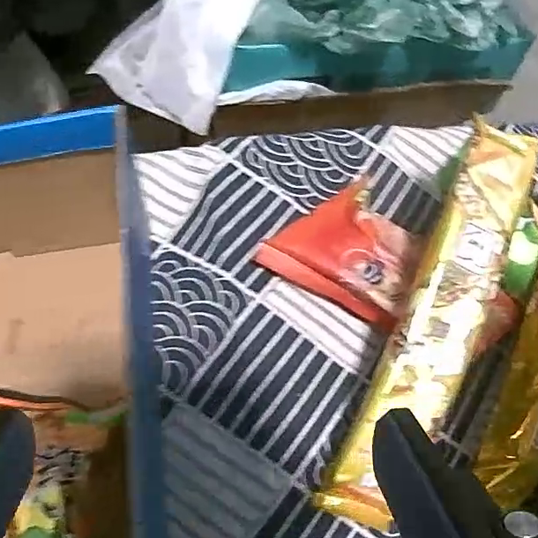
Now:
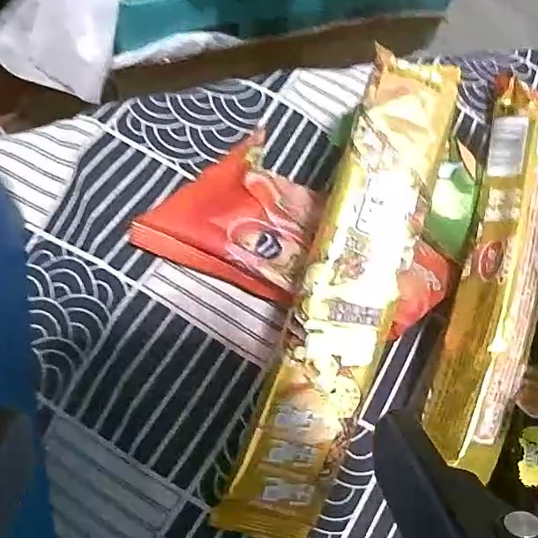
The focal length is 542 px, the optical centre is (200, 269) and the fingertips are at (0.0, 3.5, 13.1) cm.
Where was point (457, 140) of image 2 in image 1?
[530, 199]
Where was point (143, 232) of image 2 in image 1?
[267, 252]
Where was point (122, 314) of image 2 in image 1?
[244, 321]
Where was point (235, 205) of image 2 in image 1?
[346, 236]
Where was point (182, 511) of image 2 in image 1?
[288, 494]
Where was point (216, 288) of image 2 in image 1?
[323, 307]
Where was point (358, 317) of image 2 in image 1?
[452, 334]
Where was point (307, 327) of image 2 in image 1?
[410, 340]
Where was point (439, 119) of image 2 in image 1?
[522, 179]
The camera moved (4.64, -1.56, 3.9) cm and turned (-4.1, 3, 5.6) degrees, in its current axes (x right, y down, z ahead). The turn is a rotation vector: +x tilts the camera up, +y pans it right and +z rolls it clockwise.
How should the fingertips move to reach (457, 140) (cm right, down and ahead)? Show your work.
In image 1: (530, 199)
Lens distortion: too large to triangulate
Estimated depth ≈ 23.6 cm
Right of the camera ≈ 12.4 cm
Down from the camera ≈ -6.2 cm
Offset = (right, down, depth) − fingertips = (12.4, -6.2, 23.6) − (0.0, 3.5, 13.1) = (12.4, -9.7, 10.5) cm
Is that point where the fingertips would close? no
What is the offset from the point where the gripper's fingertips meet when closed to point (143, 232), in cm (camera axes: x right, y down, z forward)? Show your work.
In image 1: (267, 252)
Lens distortion: small
With the camera's turn undone = (267, 252) rotated by (4.1, -3, -5.6) degrees = (235, 208)
Shift in x = 235 − 143 = 92 px
Pixels from centre = 235 − 200 = 35 px
Depth = (focal length × move right − pixels from centre × move ahead) ÷ shift = (542 × 4.64 − 35 × 3.9) ÷ 92 = (2514.88 − 136.5) ÷ 92 = 2378.38 ÷ 92 = 25.9 cm
Right of the camera = (x − centre x) × depth ÷ focal length = (143 − 200) × 25.9 ÷ 542 = -2.7 cm
Down from the camera = (y − centre y) × depth ÷ focal length = (232 − 269) × 25.9 ÷ 542 = -1.8 cm
Offset = (right, down, depth) − fingertips = (-2.7, -1.8, 25.9) − (0.0, 3.5, 13.1) = (-2.7, -5.3, 12.8) cm
Is that point where the fingertips would close? no
